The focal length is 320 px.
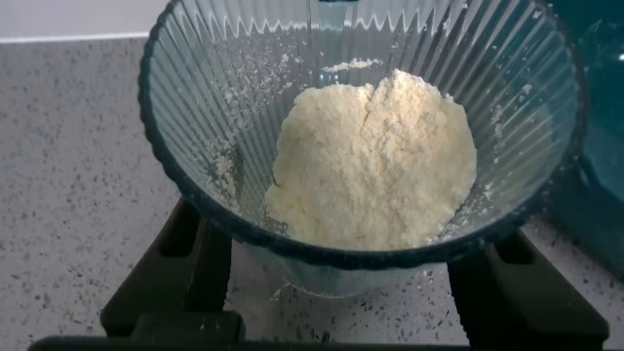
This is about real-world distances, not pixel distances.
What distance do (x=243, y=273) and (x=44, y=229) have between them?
5.26 inches

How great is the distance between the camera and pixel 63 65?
0.851 feet

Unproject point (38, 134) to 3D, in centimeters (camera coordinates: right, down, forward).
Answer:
(-19.8, -3.0, 23.1)

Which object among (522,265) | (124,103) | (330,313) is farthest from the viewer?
(124,103)

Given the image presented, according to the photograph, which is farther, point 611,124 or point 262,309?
point 611,124

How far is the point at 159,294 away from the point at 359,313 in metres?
0.13

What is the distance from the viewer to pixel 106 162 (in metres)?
0.22

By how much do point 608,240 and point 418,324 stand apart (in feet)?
0.32

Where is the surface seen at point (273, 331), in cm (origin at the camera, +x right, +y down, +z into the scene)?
(-1.8, 8.6, 17.2)

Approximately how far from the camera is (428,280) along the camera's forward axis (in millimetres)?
181

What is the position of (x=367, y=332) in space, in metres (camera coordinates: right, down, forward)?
(0.033, 0.086, 0.170)

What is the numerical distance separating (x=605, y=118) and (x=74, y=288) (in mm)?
369

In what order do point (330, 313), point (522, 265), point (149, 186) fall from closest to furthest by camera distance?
point (522, 265)
point (330, 313)
point (149, 186)

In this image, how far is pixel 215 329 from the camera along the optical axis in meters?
0.06

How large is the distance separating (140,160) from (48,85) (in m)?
0.12

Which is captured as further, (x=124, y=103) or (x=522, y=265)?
(x=124, y=103)

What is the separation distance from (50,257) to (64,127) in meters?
0.10

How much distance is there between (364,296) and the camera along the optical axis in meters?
0.18

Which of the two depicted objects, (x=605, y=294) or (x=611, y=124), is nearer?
(x=605, y=294)

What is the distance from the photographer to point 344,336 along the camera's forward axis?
17.0 centimetres

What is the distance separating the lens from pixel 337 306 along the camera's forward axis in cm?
17.6

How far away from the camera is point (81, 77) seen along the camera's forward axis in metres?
0.25

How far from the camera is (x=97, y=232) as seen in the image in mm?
198
